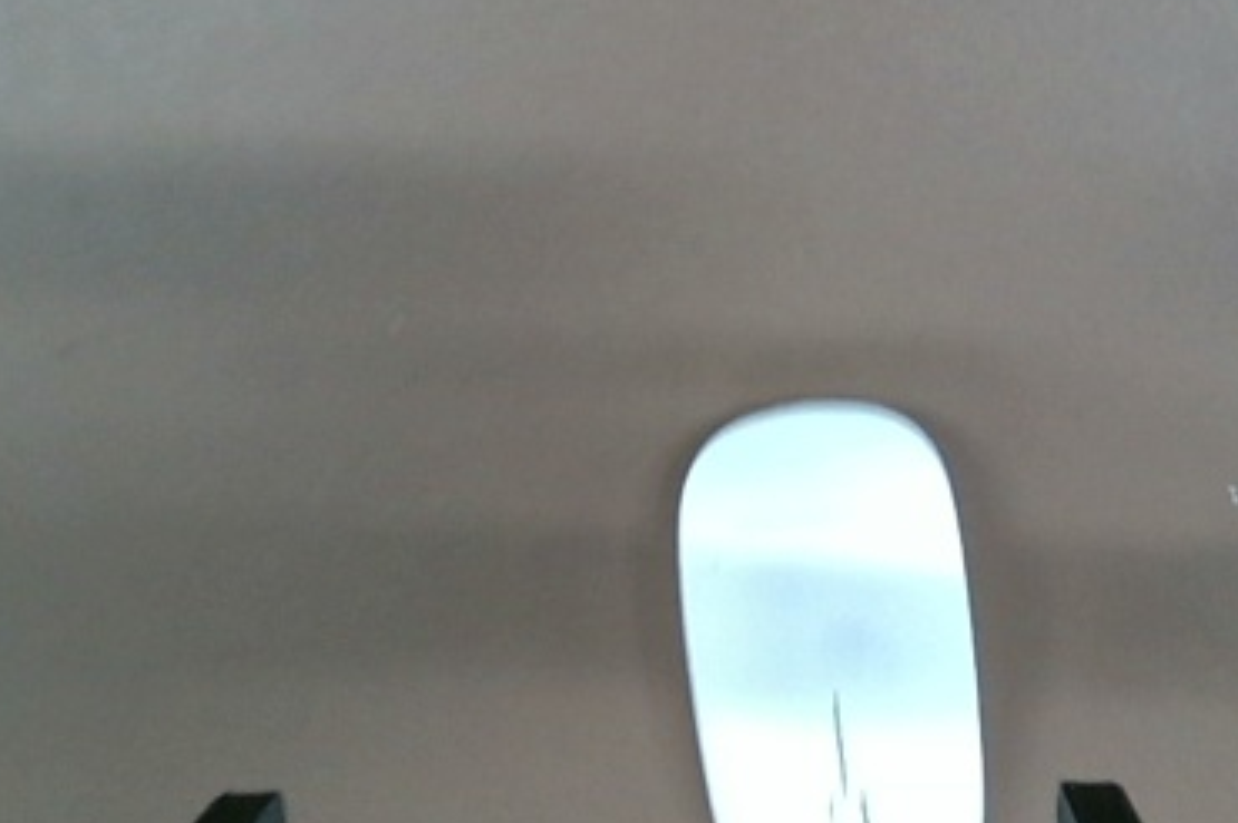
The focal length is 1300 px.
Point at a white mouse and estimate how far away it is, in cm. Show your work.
Pixel: (828, 610)
Endpoints: (691, 670), (971, 642)
Apparent size = sqrt((971 - 691)**2 + (670 - 642)**2) = 281 px
Real size ~ 5.9 cm
Distance from the camera = focal length * real size / apparent size = 1300 * 5.9 / 281 = 27.3 cm
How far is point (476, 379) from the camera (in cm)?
27.4
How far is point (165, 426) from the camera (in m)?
0.28
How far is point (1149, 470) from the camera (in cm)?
27.1
